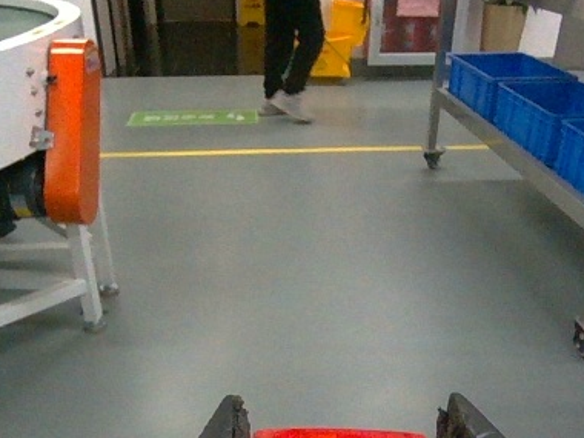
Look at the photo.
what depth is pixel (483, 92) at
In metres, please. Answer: 2.440 metres
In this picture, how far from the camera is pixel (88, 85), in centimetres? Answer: 150.9 centimetres
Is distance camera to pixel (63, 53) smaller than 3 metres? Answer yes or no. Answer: yes
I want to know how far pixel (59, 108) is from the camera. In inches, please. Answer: 57.7 inches
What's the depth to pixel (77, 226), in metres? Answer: 1.669 metres
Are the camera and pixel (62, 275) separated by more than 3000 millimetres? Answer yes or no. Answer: no
